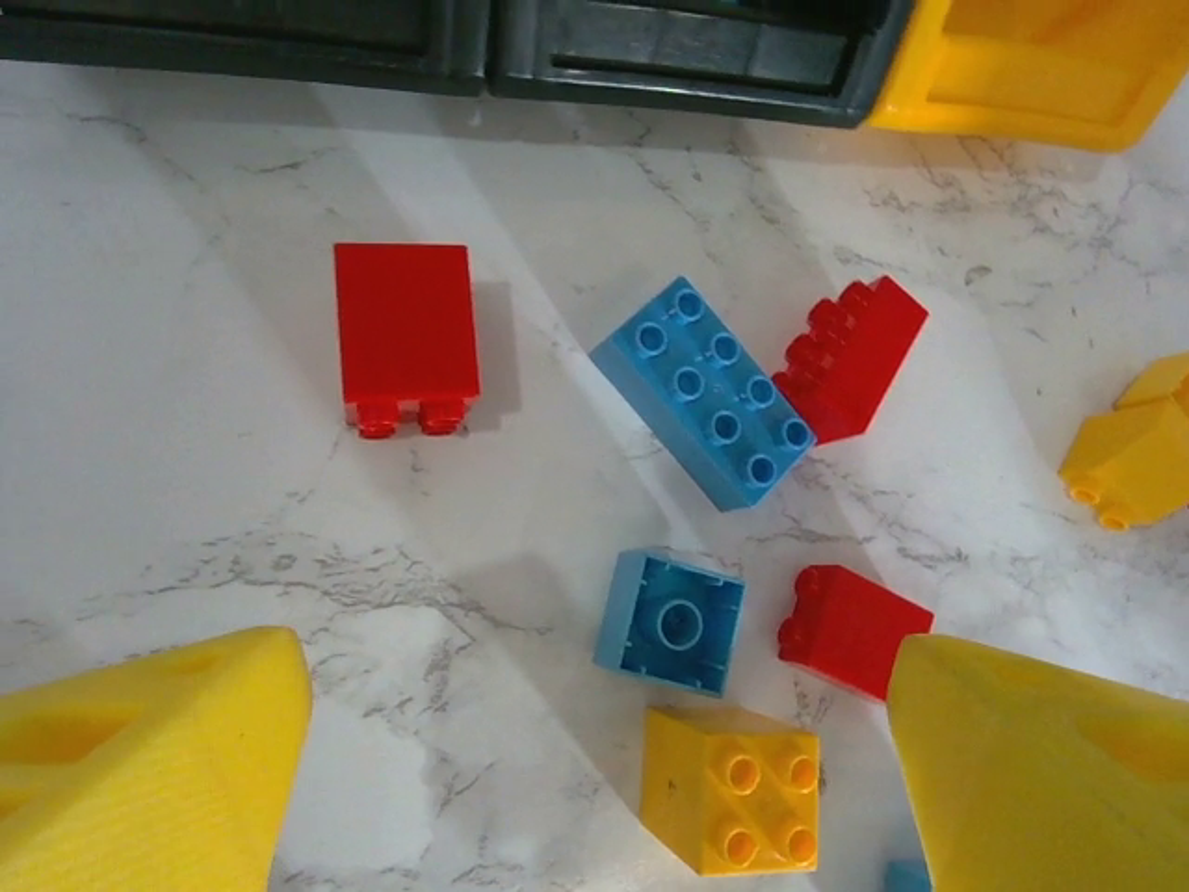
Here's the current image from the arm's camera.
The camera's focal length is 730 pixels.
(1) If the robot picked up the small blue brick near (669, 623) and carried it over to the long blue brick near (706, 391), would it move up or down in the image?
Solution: up
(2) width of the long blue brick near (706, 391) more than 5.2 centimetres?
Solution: No.
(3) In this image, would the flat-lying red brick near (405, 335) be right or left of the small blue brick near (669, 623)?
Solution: left
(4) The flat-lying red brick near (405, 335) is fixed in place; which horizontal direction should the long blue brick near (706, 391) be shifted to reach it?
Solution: left
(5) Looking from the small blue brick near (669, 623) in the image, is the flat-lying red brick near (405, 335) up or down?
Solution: up
